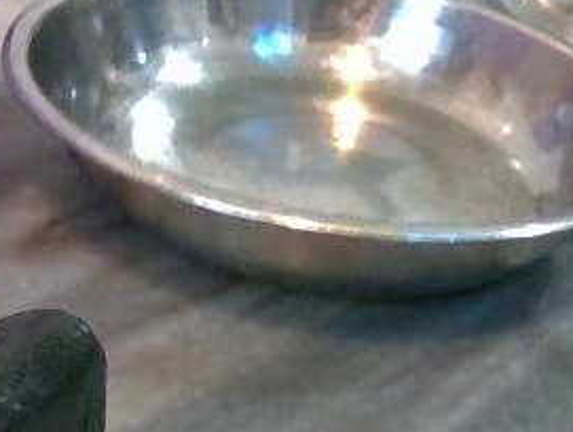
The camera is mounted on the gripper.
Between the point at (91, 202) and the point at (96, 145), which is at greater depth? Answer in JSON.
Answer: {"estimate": "point at (91, 202)"}
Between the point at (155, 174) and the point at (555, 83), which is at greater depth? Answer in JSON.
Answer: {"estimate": "point at (555, 83)"}
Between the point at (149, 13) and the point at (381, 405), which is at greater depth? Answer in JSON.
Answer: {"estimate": "point at (149, 13)"}
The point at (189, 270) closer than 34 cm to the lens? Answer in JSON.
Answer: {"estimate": true}
